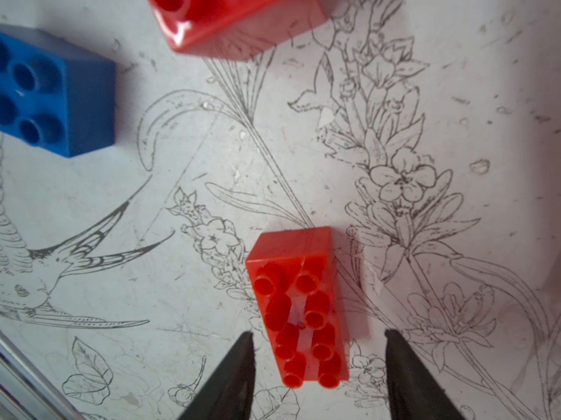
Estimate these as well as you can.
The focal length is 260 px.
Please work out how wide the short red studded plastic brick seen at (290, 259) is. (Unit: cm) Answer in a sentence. A grasp on the short red studded plastic brick seen at (290, 259) requires a jaw opening of about 3.0 centimetres.
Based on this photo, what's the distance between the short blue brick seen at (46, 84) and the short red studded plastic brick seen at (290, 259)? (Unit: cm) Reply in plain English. Straight-line distance, the short blue brick seen at (46, 84) to the short red studded plastic brick seen at (290, 259): 9.2 centimetres.
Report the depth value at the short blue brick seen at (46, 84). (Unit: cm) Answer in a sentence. Relative to the camera, the short blue brick seen at (46, 84) sits at a depth of 8.0 centimetres.
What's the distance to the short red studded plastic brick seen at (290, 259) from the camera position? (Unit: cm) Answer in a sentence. Along the camera's viewing axis, the short red studded plastic brick seen at (290, 259) is 9.8 centimetres out.
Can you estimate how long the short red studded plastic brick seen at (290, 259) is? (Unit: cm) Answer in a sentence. The physical length of the short red studded plastic brick seen at (290, 259) comes to roughly 6.3 centimetres.
